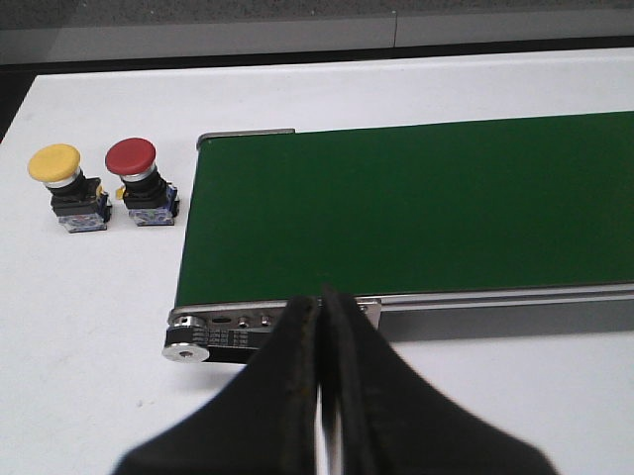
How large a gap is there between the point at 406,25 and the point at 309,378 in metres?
0.523

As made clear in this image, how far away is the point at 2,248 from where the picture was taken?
1.380 ft

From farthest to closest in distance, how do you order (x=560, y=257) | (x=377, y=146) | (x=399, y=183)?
(x=377, y=146), (x=399, y=183), (x=560, y=257)

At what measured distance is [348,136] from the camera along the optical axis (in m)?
0.387

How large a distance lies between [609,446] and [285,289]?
8.88 inches

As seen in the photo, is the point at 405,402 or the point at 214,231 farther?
the point at 214,231

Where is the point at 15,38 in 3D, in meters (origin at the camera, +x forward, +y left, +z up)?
(0.543, 0.336, 0.197)

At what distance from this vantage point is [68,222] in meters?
0.414

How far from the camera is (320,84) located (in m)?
0.539

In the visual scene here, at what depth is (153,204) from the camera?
0.406m

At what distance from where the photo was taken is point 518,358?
0.343m

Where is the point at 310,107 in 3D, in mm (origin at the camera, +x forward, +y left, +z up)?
(517, 8, 115)

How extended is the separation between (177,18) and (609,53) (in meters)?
0.478

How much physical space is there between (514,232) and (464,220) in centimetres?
3.3

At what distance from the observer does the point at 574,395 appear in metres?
0.326

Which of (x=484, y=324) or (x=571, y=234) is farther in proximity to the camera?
(x=484, y=324)

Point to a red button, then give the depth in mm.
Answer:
[140,167], 370 mm

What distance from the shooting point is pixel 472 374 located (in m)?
0.338
